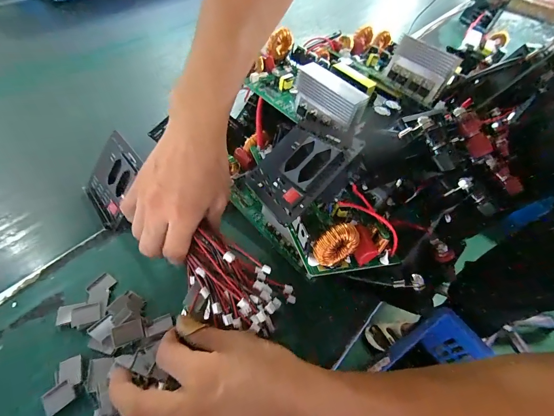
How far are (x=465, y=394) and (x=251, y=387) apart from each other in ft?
0.484

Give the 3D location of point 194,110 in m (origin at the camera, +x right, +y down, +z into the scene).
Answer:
(-0.072, -0.085, 0.253)

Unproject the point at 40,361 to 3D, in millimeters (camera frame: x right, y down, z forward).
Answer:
(-210, 136, 259)

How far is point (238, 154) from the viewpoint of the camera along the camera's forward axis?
37.5cm

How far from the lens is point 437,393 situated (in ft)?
0.666

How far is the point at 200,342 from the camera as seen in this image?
23.7cm

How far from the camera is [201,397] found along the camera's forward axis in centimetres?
20.4

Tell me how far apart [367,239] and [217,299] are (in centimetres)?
14.1

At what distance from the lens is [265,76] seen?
34.9cm

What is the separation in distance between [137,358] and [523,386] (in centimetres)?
29.2

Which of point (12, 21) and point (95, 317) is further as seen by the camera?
point (12, 21)

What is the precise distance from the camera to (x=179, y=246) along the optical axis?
10.21 inches

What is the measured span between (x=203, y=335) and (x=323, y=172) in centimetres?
16.7

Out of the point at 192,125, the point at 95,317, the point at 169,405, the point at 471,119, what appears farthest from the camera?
the point at 471,119

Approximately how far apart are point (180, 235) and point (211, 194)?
0.144ft

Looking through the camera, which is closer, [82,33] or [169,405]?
[169,405]

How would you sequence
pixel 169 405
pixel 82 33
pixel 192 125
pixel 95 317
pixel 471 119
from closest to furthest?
pixel 169 405
pixel 192 125
pixel 95 317
pixel 471 119
pixel 82 33

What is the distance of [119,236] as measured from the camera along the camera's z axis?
33.7cm

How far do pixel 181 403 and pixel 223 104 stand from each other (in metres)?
0.236

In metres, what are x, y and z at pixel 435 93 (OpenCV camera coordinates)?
(0.176, -0.127, 0.325)

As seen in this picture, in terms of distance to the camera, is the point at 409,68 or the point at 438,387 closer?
the point at 438,387

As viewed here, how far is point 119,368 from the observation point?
0.244m

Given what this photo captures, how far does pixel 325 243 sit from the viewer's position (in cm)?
22.0
